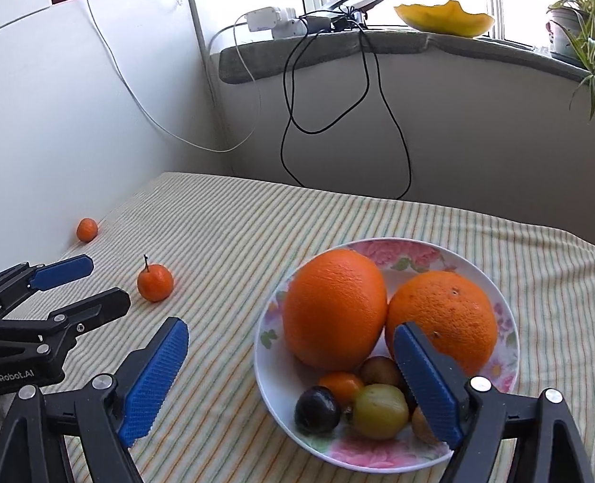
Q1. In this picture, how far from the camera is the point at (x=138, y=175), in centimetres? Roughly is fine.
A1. 48 cm

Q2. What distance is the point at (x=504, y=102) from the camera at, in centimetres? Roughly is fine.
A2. 34 cm

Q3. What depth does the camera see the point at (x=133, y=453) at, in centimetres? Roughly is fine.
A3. 14 cm

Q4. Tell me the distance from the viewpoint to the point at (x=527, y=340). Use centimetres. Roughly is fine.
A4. 17 cm

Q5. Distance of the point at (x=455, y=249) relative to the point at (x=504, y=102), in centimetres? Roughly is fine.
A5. 30 cm

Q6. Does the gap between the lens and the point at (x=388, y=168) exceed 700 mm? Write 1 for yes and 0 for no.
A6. 0

